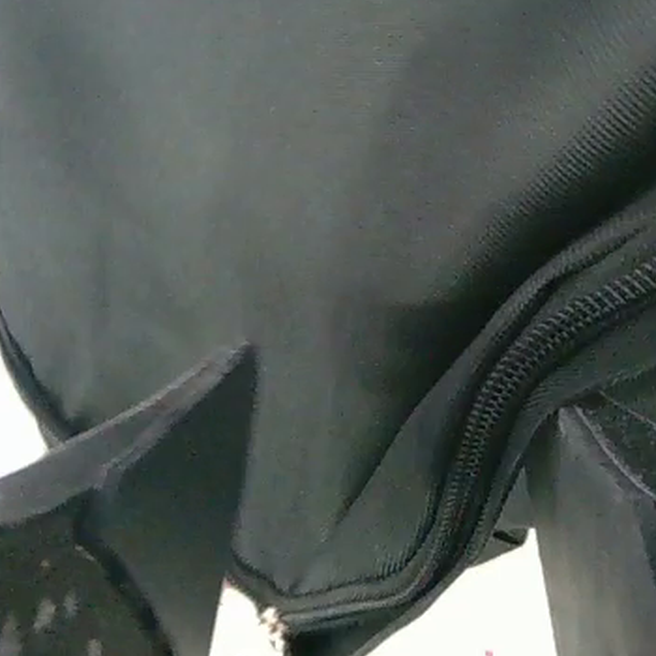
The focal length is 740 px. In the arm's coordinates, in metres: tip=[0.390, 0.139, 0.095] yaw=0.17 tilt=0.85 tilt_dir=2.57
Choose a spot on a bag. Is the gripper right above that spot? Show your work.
Bag: at (495, 117)
Where the gripper would land: (507, 296)
Error right in the picture ~ -0.011 m
Error up in the picture ~ 0.041 m
Picture right, in the arm's axes = (cos(yaw), sin(yaw)) = (cos(0.17), sin(0.17)) = (0.986, 0.169)
Picture up, in the arm's axes = (-sin(yaw), cos(yaw)) = (-0.169, 0.986)
Move = error right * picture right + error up * picture up = -0.011 * (0.986, 0.169) + 0.041 * (-0.169, 0.986) = (-0.018, 0.039) m
Goal = tip + move = (0.390, 0.139) + (-0.018, 0.039) = (0.372, 0.178) m
Distance to move = sqrt((-0.018)**2 + 0.039**2) = 0.043 m
Lined up (within 0.02 m)? 0.043 >= 0.02, so no
